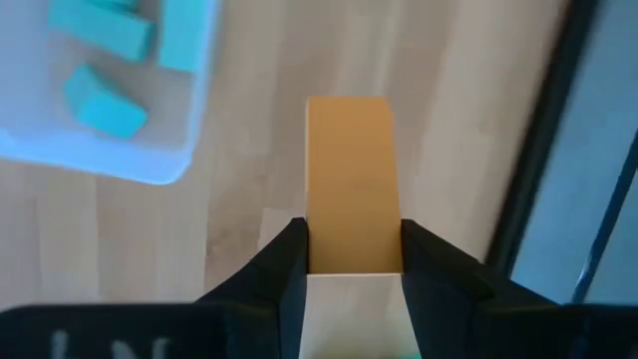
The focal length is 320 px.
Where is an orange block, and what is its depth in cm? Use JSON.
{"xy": [348, 179], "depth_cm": 10.3}
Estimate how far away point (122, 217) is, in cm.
28.4
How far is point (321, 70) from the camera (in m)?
0.272
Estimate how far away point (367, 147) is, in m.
0.106
